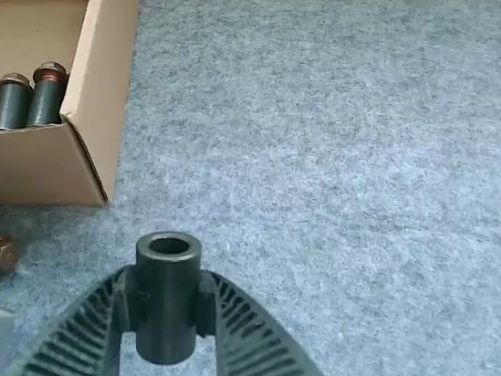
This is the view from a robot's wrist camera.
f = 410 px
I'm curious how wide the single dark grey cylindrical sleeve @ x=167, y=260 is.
1.8 cm.

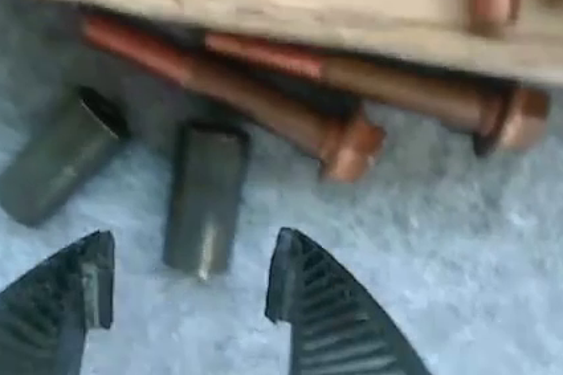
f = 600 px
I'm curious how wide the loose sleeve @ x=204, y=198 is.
1.8 cm.

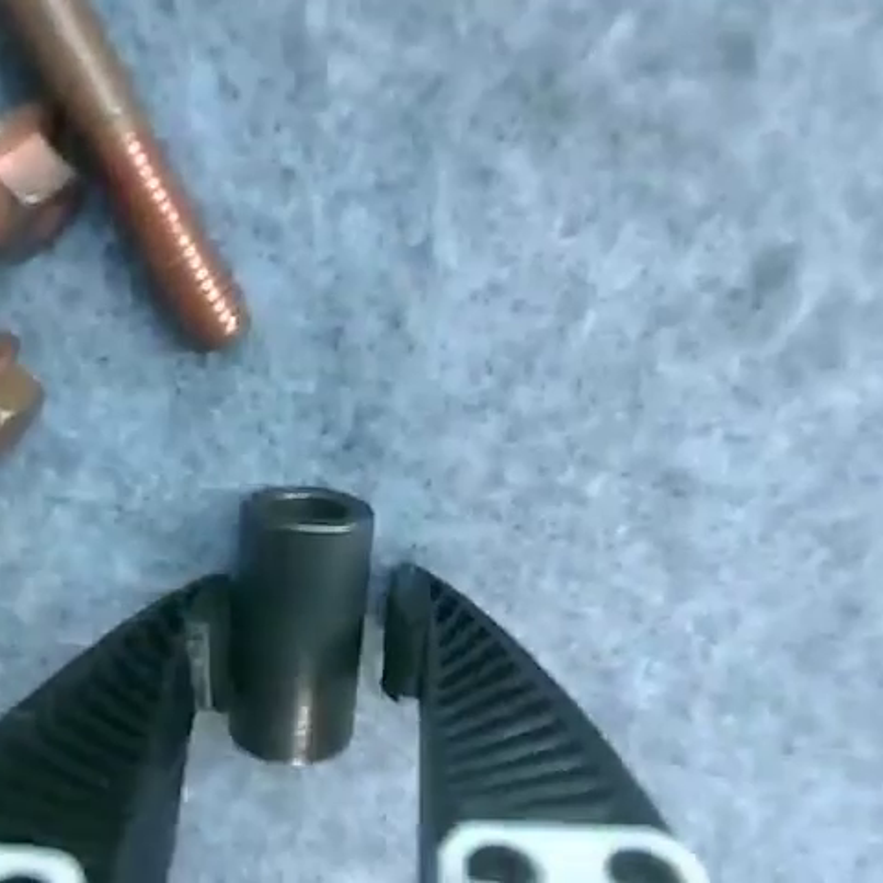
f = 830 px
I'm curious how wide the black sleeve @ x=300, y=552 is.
1.8 cm.

